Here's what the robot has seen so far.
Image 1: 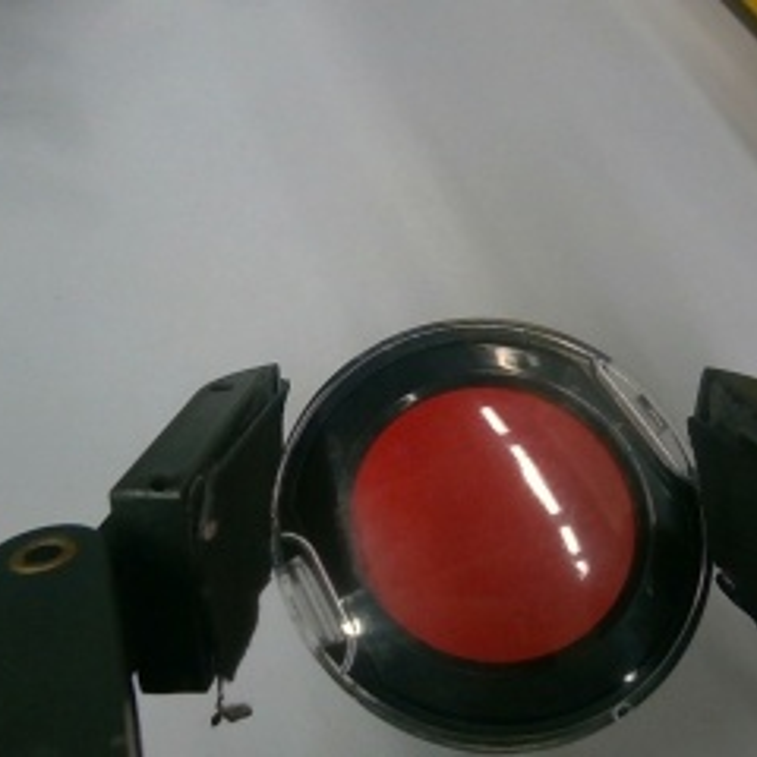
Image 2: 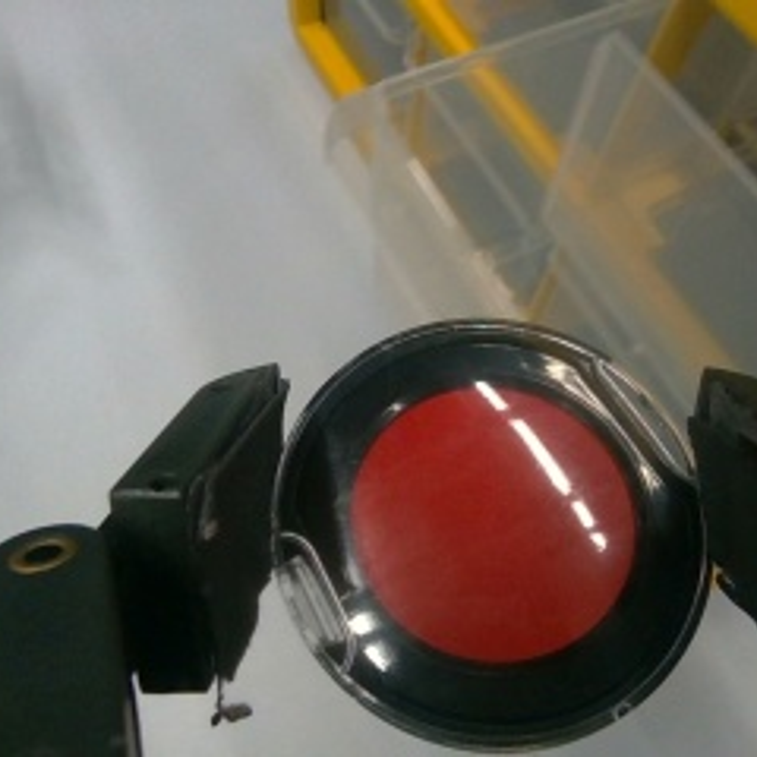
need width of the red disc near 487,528 34 millimeters
